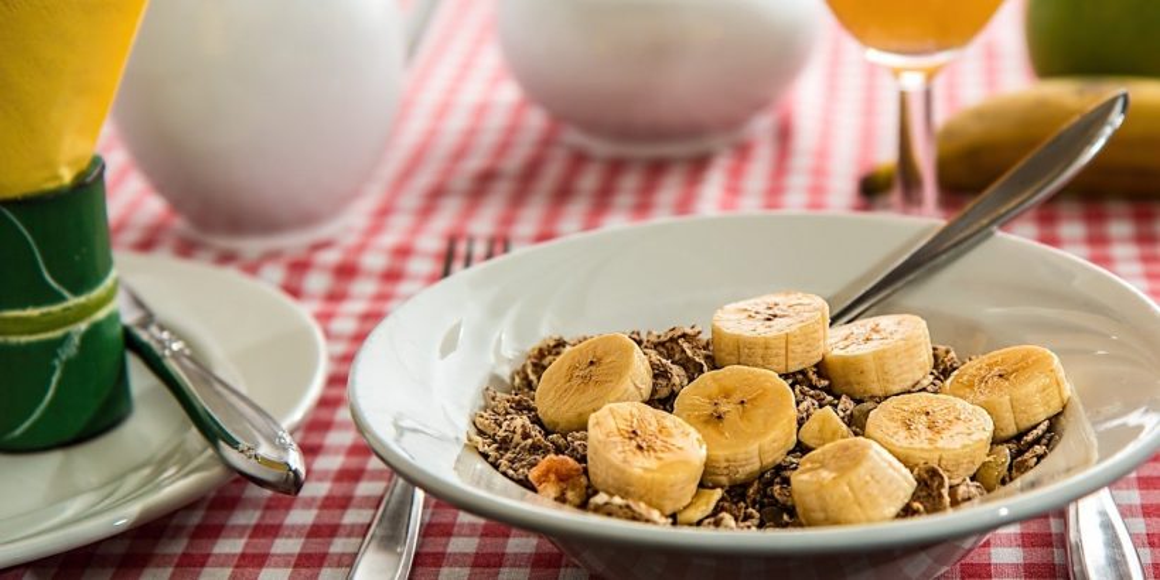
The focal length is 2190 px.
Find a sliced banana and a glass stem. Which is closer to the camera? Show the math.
Sliced banana: at (849, 484), depth ≈ 52.1 cm
Glass stem: at (915, 146), depth ≈ 82.6 cm
Depths: 52.1 < 82.6
Closer: sliced banana
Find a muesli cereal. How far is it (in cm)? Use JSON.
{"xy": [771, 483], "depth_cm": 55.0}
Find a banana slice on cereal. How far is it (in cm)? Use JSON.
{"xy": [932, 432], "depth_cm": 55.4}
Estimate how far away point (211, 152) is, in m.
0.828
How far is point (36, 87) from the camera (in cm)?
60.7
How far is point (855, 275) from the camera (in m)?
0.659
